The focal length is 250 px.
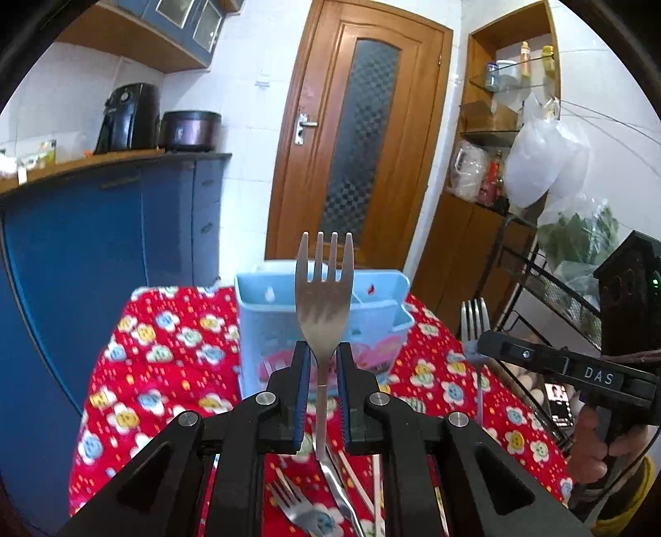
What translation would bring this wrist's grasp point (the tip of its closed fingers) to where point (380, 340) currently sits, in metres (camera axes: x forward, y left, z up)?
(0.128, -0.058, -0.025)

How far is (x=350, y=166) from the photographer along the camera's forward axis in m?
1.294

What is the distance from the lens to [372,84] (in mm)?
1068

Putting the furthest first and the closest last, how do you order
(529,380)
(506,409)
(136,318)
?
1. (529,380)
2. (136,318)
3. (506,409)

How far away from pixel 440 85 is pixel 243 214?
141.3 cm

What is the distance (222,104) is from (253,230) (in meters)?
0.780

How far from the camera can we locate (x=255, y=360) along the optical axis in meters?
0.218

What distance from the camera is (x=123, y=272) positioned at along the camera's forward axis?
543 mm

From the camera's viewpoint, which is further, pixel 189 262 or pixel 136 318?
pixel 189 262

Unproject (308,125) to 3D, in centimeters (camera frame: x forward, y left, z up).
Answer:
(116.7, 8.8, 83.3)

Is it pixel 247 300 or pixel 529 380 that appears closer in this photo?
pixel 247 300

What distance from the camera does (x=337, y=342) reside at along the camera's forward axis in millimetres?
113

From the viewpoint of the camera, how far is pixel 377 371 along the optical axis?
292 millimetres

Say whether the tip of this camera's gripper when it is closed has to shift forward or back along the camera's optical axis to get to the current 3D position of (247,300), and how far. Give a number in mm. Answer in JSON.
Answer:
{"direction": "forward", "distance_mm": 112}

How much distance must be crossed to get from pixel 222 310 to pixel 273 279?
0.627 ft

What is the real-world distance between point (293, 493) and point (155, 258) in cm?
82.1

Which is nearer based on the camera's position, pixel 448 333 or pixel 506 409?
pixel 506 409

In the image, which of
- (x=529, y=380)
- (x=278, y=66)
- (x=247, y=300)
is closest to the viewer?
(x=247, y=300)

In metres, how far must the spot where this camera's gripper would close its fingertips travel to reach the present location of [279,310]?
0.078

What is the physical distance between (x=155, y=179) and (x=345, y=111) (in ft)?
3.342

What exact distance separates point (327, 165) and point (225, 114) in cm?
65.6

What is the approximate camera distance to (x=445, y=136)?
1.189 meters

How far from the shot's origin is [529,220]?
672 millimetres

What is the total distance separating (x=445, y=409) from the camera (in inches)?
10.80

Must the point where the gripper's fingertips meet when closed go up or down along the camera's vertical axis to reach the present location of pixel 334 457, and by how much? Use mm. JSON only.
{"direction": "down", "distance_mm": 134}

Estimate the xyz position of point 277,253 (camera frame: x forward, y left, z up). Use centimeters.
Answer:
(150.0, 28.9, 17.5)

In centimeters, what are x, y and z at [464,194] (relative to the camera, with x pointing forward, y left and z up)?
(107.0, -68.8, 43.8)
